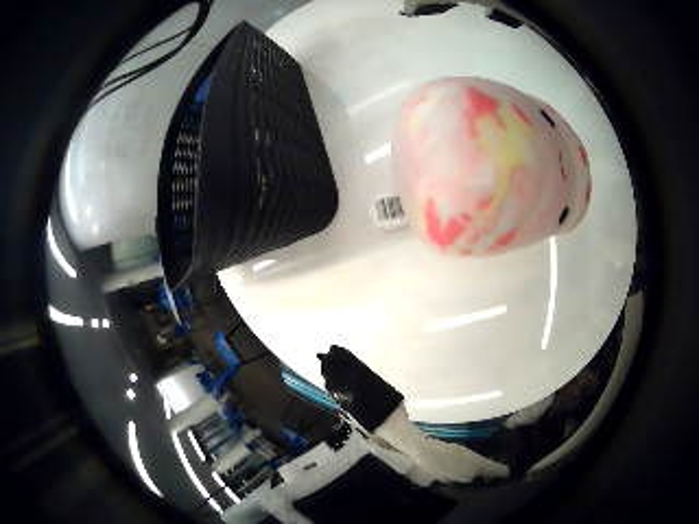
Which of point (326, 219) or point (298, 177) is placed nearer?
point (298, 177)

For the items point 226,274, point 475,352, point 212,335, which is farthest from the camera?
point 212,335

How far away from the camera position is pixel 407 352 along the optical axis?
16.4cm

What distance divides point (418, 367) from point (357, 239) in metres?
0.165

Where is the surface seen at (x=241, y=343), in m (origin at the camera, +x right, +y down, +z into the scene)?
(-1.641, 1.341, 2.107)

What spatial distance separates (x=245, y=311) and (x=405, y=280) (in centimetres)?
32.2

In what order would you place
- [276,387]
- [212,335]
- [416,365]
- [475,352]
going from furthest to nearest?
[212,335] → [276,387] → [416,365] → [475,352]

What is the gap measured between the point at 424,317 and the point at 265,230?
0.522 feet

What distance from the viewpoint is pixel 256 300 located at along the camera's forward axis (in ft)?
0.904

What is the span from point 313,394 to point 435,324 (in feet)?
1.368

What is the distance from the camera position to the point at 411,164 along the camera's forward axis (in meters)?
0.063

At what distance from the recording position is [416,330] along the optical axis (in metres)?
0.156

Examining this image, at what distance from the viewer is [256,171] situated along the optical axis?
74mm

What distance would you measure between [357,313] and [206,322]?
4.463m

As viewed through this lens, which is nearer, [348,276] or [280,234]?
[280,234]

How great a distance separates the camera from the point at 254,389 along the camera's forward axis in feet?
7.829

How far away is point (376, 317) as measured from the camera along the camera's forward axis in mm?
174

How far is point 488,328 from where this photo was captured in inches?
4.77

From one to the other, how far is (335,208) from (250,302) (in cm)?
25.5

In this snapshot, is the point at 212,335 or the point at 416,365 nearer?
the point at 416,365

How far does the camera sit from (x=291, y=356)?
0.260 meters

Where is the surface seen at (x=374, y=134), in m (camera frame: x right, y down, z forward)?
(0.028, -0.124, 0.140)

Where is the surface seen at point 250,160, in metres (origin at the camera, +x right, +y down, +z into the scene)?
(-0.050, -0.051, 0.070)
